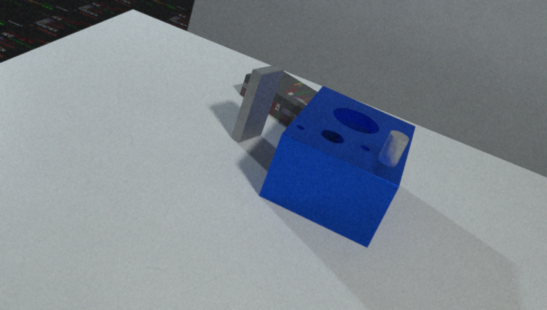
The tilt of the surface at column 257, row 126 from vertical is 0°.
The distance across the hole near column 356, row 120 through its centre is 1.7in.
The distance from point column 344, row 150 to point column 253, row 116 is 4.4in.
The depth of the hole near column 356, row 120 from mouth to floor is 0.5in.
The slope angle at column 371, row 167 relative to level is 0°.
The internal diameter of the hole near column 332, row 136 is 0.8in.
